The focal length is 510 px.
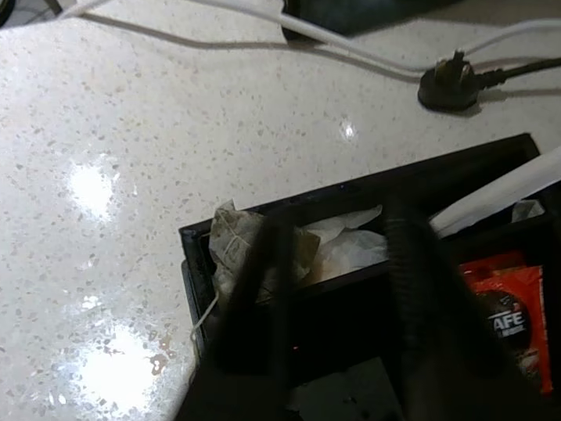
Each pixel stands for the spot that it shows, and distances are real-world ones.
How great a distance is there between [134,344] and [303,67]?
21.1cm

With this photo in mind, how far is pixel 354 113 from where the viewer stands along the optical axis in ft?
1.10

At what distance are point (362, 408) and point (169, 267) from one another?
0.13 metres

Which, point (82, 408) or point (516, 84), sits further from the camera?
point (516, 84)

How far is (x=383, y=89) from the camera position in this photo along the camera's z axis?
34.6 centimetres

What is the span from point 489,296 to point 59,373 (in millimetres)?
213

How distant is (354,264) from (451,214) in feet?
0.18

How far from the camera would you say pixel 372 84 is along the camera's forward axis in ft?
1.14

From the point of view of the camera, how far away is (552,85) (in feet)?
1.17

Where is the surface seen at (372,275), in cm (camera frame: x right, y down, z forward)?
(3.7, 2.6, 19.9)

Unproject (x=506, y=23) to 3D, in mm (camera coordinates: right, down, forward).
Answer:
(170, -140, 375)

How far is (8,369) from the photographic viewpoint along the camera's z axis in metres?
0.25

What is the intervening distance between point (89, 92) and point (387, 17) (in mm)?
214

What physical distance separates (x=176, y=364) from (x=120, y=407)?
33 mm

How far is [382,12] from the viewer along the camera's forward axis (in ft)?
1.19

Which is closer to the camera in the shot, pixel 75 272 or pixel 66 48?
pixel 75 272

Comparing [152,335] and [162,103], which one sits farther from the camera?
[162,103]

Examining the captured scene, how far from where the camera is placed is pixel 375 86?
1.138ft

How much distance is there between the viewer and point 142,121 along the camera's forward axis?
32.8 centimetres

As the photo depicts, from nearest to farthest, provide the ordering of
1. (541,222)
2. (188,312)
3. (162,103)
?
(541,222), (188,312), (162,103)

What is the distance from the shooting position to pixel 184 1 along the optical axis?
1.248ft

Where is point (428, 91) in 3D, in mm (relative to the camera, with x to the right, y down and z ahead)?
(99, -79, 336)

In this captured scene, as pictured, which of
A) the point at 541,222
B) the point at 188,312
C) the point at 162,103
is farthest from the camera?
the point at 162,103
